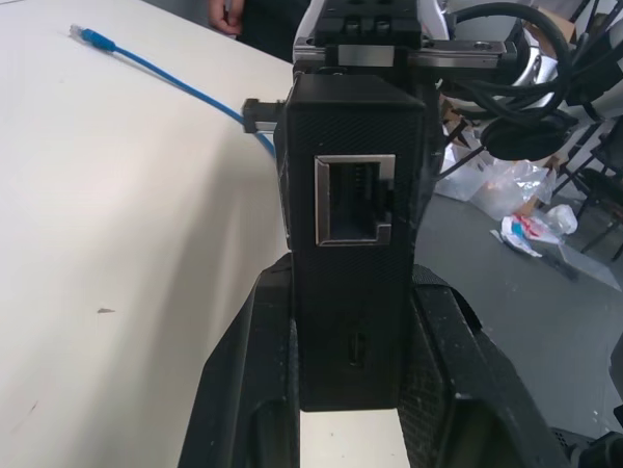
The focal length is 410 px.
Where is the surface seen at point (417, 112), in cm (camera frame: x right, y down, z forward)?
(1.7, -2.0, 6.7)

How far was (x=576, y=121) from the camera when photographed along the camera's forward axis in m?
0.273

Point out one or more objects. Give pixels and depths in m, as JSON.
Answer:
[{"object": "small black box", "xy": [353, 222], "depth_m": 0.071}]

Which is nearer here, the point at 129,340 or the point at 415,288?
the point at 415,288

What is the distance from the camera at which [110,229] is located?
20.6cm

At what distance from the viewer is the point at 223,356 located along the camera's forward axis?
0.217 ft

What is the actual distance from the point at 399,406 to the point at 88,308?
142 mm

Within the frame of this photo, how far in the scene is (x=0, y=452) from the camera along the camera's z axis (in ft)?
0.401

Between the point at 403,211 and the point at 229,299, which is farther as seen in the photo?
the point at 229,299

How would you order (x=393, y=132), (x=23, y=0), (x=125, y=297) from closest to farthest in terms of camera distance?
1. (x=393, y=132)
2. (x=125, y=297)
3. (x=23, y=0)

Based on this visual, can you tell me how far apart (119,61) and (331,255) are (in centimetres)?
36.3

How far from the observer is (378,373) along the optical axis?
0.077m

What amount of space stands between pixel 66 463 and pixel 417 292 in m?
0.126

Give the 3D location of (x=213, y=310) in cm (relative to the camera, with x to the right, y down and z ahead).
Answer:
(-4.7, 3.7, 19.4)

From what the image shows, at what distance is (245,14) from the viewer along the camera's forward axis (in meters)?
0.850

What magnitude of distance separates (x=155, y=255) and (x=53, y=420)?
0.289ft

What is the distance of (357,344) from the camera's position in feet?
0.246

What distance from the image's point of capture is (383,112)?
0.066 meters
